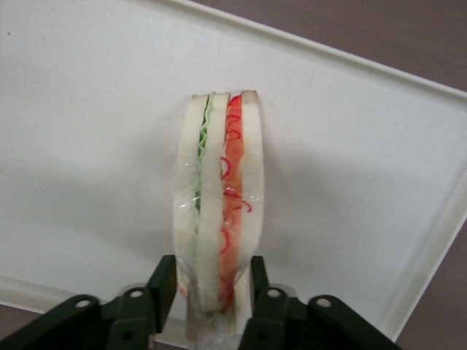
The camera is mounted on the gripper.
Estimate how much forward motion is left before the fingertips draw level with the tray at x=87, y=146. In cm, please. 6.2 cm
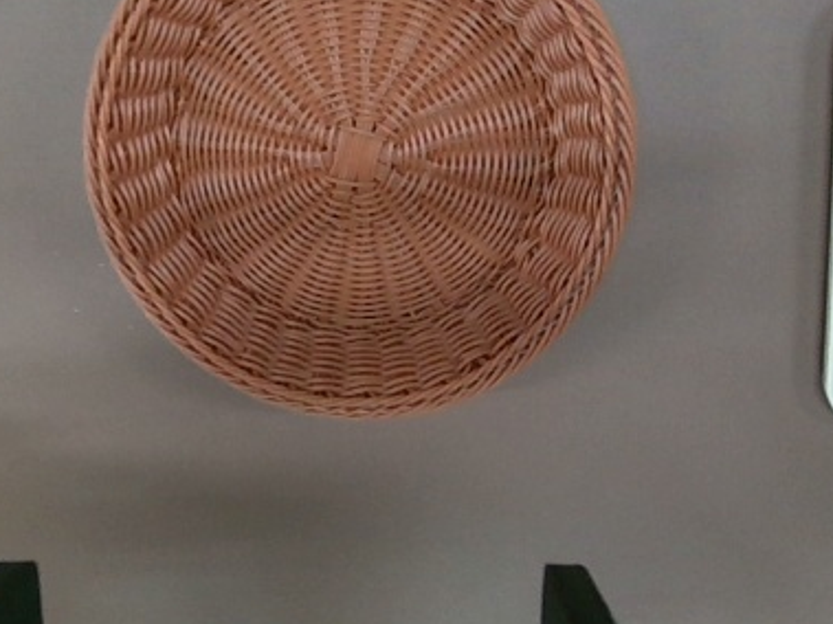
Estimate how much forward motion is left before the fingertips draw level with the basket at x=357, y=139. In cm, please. 34.6 cm
